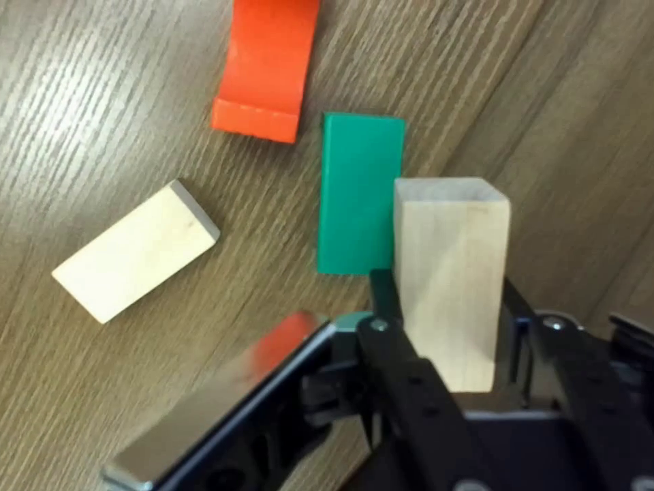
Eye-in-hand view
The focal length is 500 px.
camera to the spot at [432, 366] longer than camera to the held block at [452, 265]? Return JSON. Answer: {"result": false}
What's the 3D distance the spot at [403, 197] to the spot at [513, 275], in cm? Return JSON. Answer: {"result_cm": 10.7}
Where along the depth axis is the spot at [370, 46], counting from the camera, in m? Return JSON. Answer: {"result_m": 0.198}
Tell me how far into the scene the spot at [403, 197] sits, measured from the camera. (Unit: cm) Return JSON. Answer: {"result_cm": 15.0}
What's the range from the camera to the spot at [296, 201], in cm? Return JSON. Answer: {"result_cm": 21.6}
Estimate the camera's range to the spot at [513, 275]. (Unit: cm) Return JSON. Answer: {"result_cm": 23.0}
